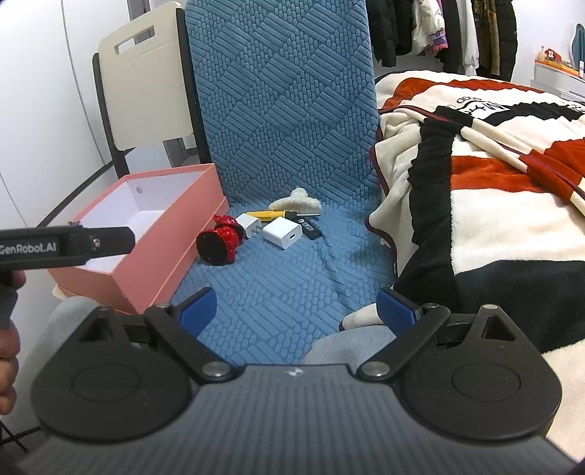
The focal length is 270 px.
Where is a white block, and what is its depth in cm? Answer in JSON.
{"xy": [281, 231], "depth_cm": 47.6}
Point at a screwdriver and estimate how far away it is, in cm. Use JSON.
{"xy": [263, 215], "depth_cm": 54.3}
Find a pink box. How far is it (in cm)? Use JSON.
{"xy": [159, 198], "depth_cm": 64.4}
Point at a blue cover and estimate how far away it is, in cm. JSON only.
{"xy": [285, 73], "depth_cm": 45.2}
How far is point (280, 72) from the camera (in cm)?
45.3
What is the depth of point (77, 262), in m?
0.111
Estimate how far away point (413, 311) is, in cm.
8.9
